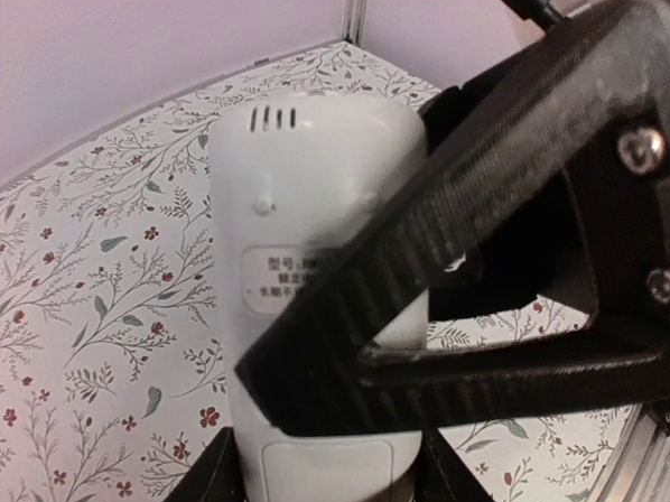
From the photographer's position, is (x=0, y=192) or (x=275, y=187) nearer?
(x=275, y=187)

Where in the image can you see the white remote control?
(298, 202)

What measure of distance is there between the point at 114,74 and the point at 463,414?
59.8 cm

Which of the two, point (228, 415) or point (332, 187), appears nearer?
point (332, 187)

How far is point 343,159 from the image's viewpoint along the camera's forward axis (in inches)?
2.53

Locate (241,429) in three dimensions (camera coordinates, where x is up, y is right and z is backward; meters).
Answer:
(-0.039, -0.020, -0.076)

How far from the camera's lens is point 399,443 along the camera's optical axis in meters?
0.075

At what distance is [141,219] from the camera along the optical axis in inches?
14.87

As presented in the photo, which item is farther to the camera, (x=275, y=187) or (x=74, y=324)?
(x=74, y=324)

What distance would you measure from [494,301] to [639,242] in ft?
0.200

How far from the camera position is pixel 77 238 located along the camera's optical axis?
0.356 meters

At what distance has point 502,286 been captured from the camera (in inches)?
4.12

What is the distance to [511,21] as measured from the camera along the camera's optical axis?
1.566 feet

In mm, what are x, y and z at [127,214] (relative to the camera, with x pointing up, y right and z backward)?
(40, -230, -379)

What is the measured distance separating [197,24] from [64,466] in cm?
59.5

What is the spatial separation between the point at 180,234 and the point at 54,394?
0.202 metres

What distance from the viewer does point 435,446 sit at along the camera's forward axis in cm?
7.9

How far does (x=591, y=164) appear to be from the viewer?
49 millimetres
